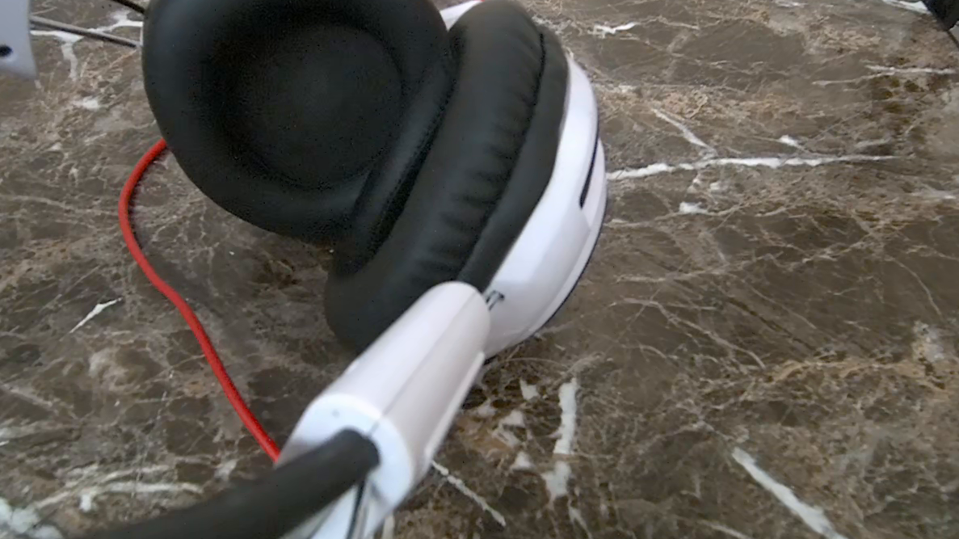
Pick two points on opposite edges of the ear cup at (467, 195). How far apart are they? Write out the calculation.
Real size: about 3.7 cm
Endpoints: (392, 154), (523, 226)
Size in pixels = sqrt((523 - 392)^2 + (226 - 154)^2) = 149 px
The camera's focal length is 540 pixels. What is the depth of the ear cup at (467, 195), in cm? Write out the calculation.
Depth = focal length * real size / size in pixels = 540 * 3.7 / 149 = 13.4 cm
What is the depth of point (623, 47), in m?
0.300
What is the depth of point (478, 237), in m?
0.124
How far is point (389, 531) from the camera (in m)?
0.157
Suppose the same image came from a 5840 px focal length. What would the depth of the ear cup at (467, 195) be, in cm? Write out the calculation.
Depth = focal length * real size / size in pixels = 5840 * 3.7 / 149 = 145.0 cm
